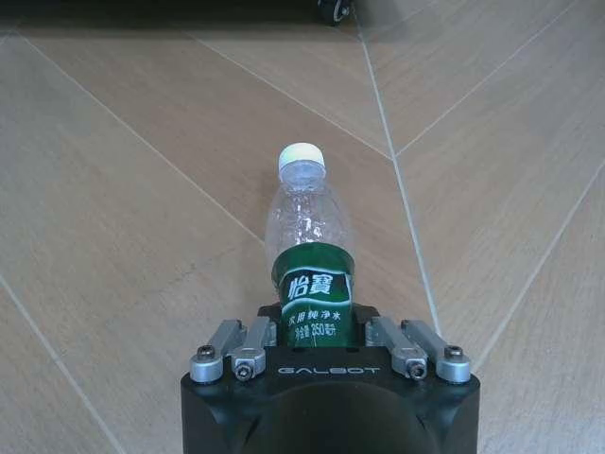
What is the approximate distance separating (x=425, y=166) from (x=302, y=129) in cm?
11.8

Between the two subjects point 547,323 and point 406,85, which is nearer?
point 547,323

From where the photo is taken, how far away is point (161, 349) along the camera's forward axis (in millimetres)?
226

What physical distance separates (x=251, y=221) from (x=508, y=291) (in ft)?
0.637

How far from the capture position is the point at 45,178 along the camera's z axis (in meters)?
0.293

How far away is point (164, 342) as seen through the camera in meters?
0.228

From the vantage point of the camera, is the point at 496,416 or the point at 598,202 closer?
the point at 496,416

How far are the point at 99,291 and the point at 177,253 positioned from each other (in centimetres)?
5.5

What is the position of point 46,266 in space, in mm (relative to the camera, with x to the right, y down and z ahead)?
(-170, 24, 249)

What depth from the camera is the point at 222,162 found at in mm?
315

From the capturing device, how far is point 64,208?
27.7cm

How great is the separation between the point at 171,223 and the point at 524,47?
0.482 metres

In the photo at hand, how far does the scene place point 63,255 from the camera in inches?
10.00

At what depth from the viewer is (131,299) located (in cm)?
24.2

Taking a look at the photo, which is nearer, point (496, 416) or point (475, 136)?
point (496, 416)

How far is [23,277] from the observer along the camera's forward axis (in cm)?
24.3

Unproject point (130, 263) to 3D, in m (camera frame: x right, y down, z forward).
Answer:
(-0.116, 0.023, 0.256)
